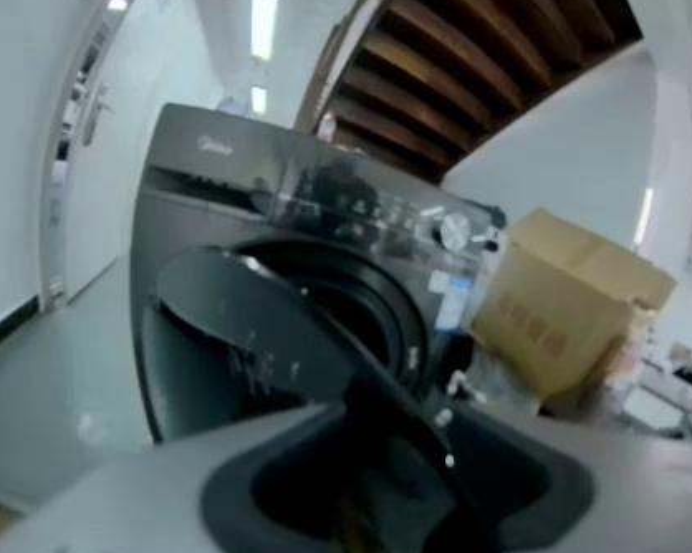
| the point at (586, 115) depth (from camera) | 959 millimeters |
| depth reading for the point at (348, 115) | 1673 millimeters |
| deeper of the point at (470, 100) and the point at (449, 201) | The point at (470, 100) |
